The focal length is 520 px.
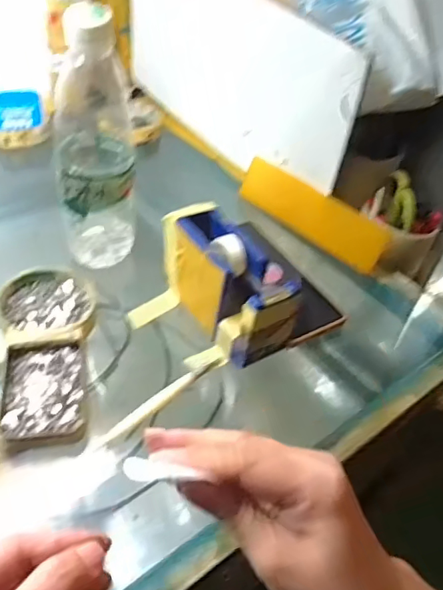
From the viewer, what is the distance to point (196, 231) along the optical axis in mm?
438

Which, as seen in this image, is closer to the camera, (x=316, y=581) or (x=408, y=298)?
(x=316, y=581)

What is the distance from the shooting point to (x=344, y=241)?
583mm

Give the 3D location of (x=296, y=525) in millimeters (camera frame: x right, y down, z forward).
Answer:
(35, 109, 245)

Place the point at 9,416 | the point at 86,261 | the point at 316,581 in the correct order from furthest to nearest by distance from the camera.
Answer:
the point at 86,261
the point at 9,416
the point at 316,581

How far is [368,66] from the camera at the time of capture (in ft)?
1.564

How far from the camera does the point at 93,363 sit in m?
0.629

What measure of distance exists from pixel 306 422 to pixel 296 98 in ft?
1.585

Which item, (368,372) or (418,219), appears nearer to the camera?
(418,219)

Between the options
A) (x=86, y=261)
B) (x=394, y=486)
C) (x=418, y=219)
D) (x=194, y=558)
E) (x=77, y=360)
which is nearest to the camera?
(x=194, y=558)

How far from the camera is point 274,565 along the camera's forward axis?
23.8 centimetres

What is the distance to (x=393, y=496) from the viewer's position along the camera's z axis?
45.81 inches

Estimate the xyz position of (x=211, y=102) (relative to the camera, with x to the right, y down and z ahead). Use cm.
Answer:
(-1.3, -24.3, 66.2)

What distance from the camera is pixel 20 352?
1.365 ft

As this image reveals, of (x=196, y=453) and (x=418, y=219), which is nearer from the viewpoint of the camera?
(x=196, y=453)

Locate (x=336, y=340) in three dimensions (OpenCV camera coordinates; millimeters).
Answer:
(153, 62, 699)

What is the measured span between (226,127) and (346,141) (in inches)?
7.33

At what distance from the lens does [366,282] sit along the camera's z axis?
1.857ft

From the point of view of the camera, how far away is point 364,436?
39.7cm

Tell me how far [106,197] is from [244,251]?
0.129 m

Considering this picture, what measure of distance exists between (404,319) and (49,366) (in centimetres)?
37.8

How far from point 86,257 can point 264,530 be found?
0.343 metres

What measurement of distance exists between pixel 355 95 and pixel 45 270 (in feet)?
1.090
